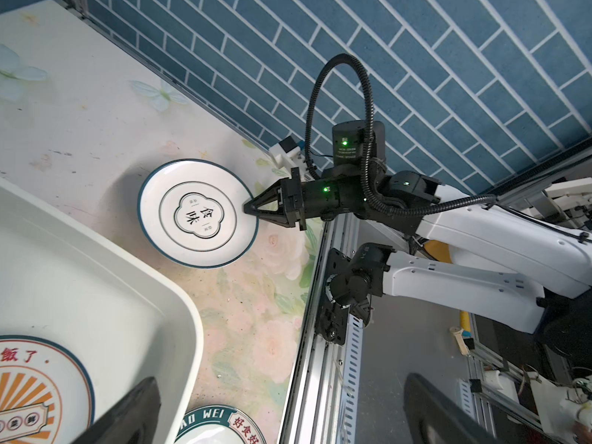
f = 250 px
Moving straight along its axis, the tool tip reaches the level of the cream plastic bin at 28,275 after 7.8 in.
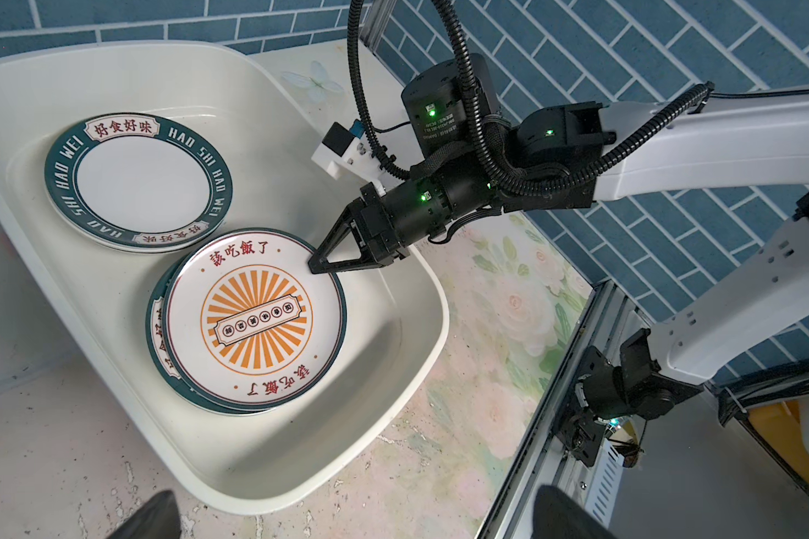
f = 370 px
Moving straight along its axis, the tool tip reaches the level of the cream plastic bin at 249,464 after 7.1 in.
